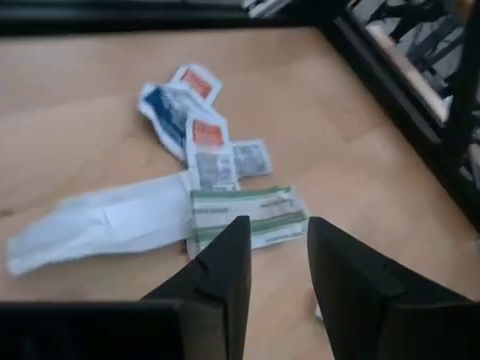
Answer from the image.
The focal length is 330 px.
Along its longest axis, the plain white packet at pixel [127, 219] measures 80 millimetres.
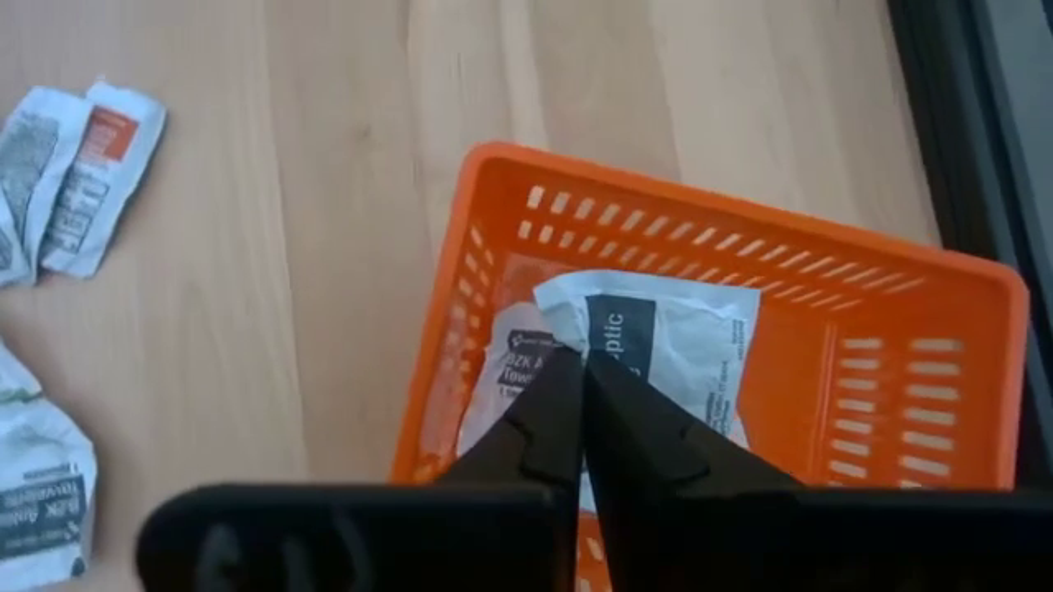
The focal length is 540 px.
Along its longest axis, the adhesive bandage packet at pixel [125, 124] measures 64 millimetres.
